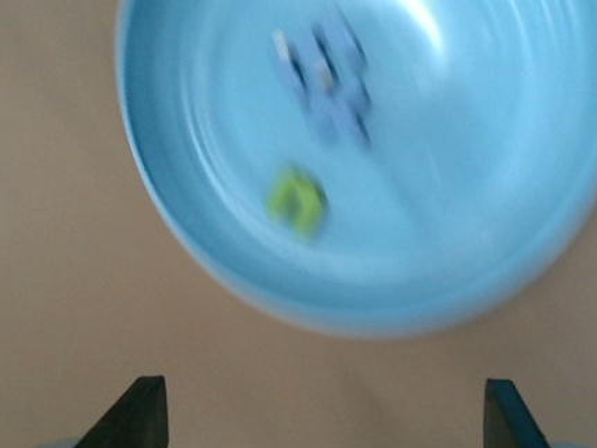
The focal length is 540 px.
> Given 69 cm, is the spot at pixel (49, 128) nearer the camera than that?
Yes
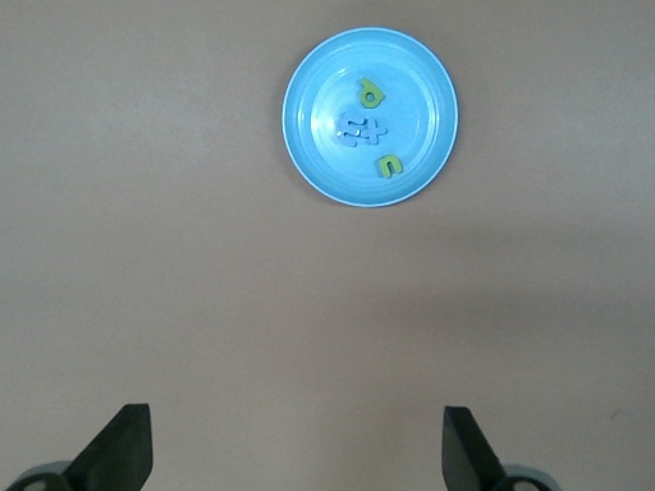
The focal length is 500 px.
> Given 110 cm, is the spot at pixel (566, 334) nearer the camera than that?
Yes
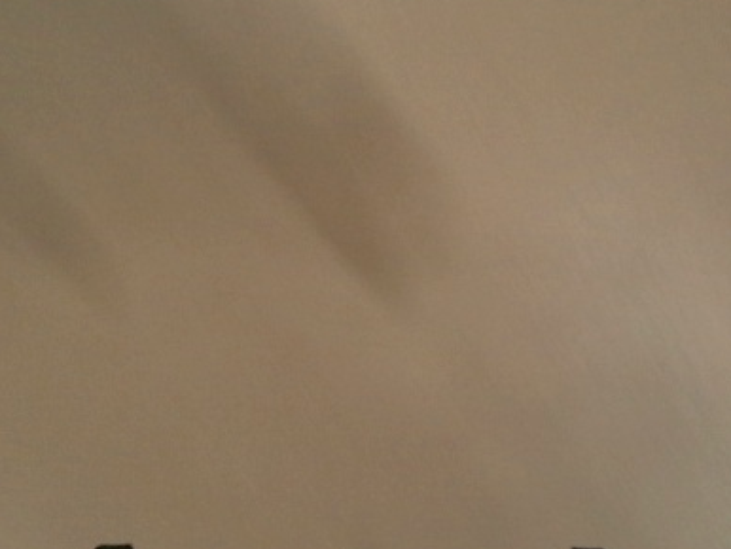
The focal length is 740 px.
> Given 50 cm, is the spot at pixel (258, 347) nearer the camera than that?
Yes
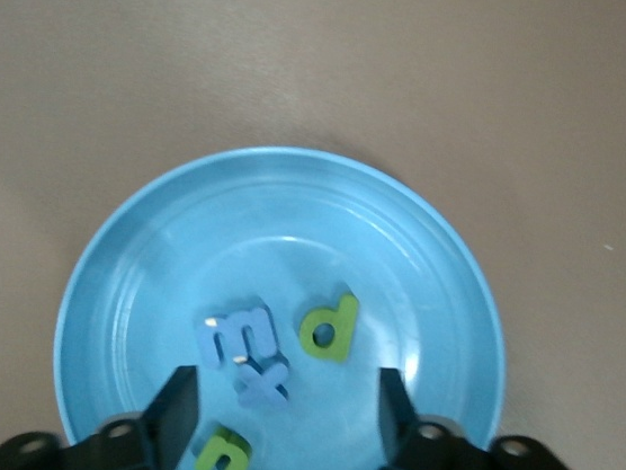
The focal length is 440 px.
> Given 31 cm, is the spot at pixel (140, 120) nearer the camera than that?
Yes
